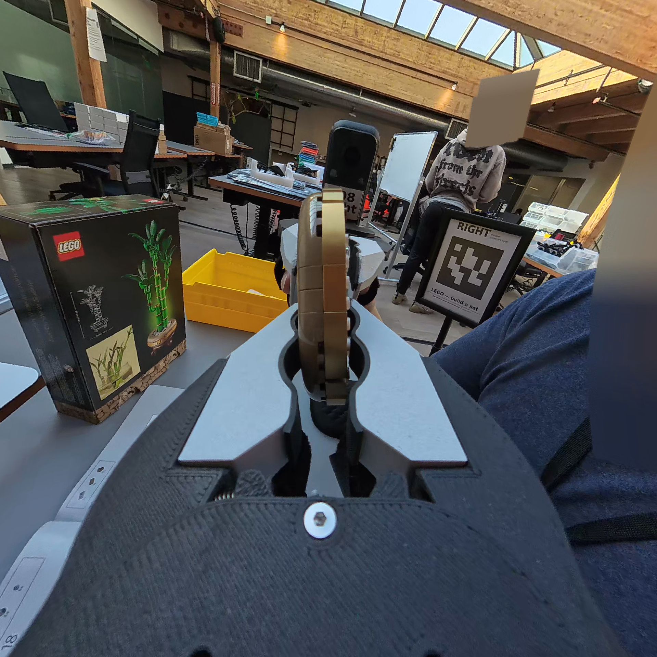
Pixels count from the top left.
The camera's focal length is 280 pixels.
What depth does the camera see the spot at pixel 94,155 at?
2.09 meters
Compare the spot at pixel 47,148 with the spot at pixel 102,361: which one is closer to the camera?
the spot at pixel 102,361
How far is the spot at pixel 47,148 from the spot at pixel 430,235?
2.69 meters
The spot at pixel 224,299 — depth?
0.57 meters
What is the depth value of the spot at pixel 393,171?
3.15 meters
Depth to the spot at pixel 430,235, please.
2.42 meters
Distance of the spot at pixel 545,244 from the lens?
2.23 meters
